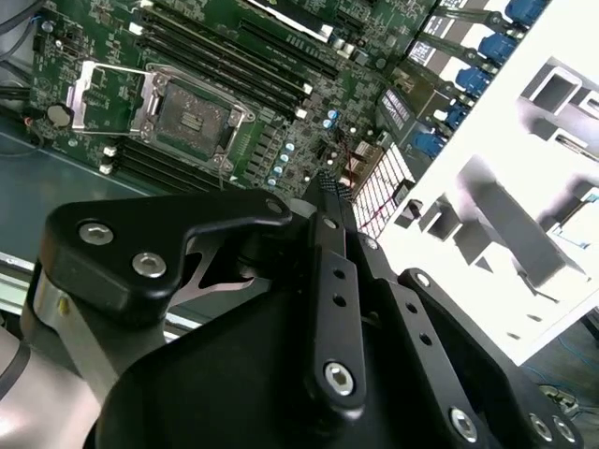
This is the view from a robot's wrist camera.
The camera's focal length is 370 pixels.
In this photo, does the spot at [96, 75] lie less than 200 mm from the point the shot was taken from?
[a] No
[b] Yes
[a] No
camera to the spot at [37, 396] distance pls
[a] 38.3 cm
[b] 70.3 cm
[a] 38.3 cm
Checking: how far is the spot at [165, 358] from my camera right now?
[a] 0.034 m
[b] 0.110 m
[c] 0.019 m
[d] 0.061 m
[d] 0.061 m
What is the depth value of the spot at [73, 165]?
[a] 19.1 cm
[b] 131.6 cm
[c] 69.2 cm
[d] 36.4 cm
[d] 36.4 cm
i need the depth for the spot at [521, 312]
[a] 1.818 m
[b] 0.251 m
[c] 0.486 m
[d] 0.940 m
[c] 0.486 m
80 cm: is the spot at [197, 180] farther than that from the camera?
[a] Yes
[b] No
[b] No
